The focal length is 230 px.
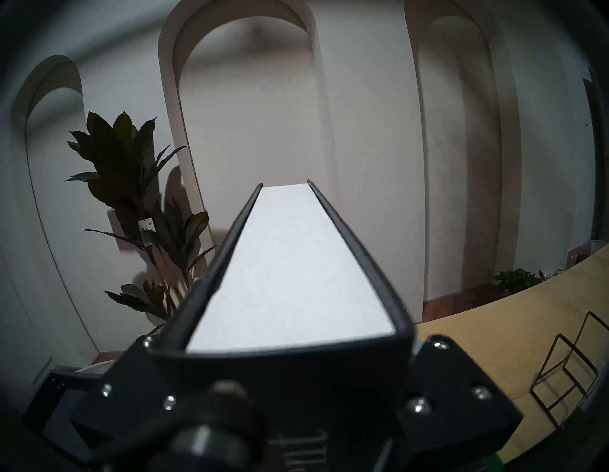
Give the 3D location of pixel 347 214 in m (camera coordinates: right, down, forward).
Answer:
(0.262, -0.114, 1.280)

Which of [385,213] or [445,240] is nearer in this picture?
[385,213]

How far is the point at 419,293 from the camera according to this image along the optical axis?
1.470 meters

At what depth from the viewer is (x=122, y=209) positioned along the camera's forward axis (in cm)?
92.9

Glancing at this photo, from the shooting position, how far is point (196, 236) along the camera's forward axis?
3.933 ft

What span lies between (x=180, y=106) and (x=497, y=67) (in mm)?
2076

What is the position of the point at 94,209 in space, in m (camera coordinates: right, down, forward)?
(-1.332, -0.162, 1.313)

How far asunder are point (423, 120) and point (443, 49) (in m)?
0.508

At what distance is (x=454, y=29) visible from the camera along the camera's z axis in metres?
1.180

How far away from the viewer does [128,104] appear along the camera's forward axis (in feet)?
3.320

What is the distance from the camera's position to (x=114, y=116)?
101.9 cm

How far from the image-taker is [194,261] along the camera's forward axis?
1.224 meters

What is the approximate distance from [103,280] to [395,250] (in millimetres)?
1988

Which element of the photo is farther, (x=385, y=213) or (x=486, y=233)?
(x=486, y=233)

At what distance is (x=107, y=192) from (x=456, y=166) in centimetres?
198.0

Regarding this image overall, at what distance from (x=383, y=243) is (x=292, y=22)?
1.371m

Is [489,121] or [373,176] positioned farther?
[489,121]

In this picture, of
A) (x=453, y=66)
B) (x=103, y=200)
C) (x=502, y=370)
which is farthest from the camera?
(x=453, y=66)

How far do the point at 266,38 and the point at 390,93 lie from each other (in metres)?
0.747

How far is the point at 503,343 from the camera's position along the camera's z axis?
40.5 centimetres

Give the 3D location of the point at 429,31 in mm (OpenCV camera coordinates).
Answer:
(817, -1284, 1186)

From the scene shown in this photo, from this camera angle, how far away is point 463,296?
167.1cm

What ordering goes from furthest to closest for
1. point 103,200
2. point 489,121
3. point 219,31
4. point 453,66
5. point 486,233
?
1. point 486,233
2. point 489,121
3. point 453,66
4. point 219,31
5. point 103,200
